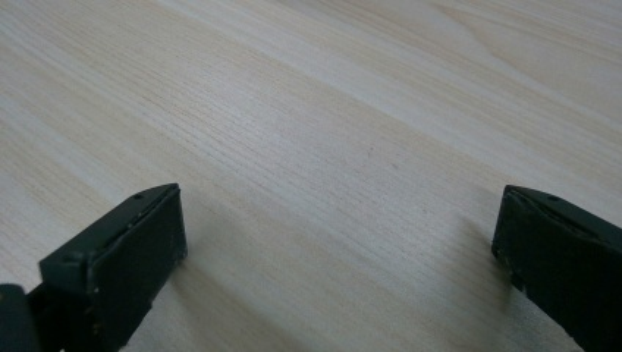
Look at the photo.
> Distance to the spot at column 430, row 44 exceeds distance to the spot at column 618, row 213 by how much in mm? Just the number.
35
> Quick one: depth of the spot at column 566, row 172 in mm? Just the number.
111
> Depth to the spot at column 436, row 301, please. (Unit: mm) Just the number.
91
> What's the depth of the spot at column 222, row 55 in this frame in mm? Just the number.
135
